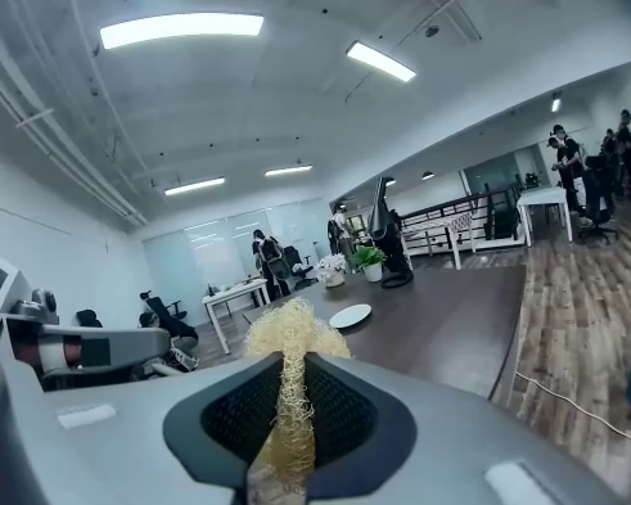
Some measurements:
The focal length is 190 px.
Q1. What's the depth to the plate at pixel (351, 318)? Round it.
A1. 0.7 meters

Q2. What is the distance between the camera and the surface at (472, 327)? Round it.
A2. 0.4 meters

Q3. Compute the depth of the surface at (342, 188) in camera coordinates. Round it.
A3. 5.3 meters

Q4. Judging by depth only, is the surface at (153, 239) nearer to the viewer than the surface at (226, 341)? True or false?
A4. False

